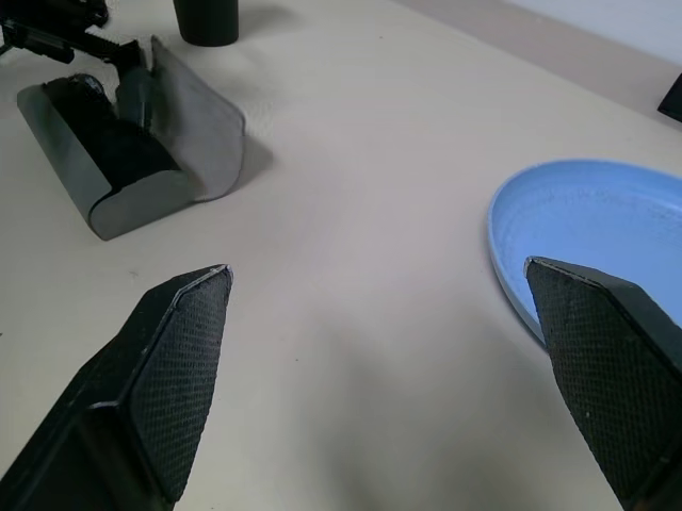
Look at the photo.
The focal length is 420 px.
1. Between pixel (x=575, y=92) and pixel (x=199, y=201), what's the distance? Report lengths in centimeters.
About 39.8 cm.
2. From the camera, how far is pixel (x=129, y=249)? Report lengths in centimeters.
About 22.8 cm.
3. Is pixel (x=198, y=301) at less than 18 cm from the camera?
Yes.
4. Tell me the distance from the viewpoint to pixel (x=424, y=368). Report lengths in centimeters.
About 19.1 cm.
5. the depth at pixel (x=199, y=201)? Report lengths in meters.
About 0.260 m.
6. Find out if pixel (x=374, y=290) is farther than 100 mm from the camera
Yes.
